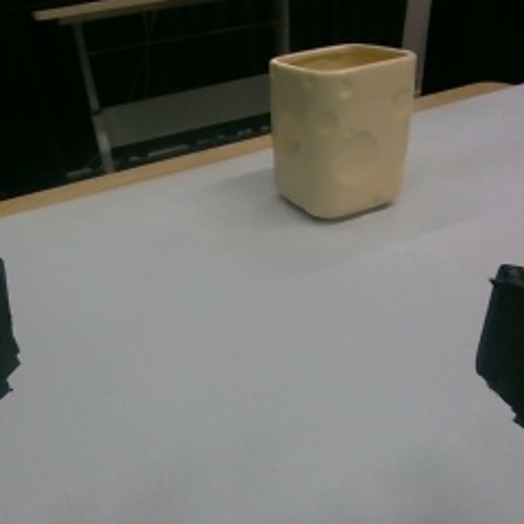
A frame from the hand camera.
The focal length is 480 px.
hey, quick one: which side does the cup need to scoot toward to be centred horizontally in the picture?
left
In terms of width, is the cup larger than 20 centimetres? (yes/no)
No
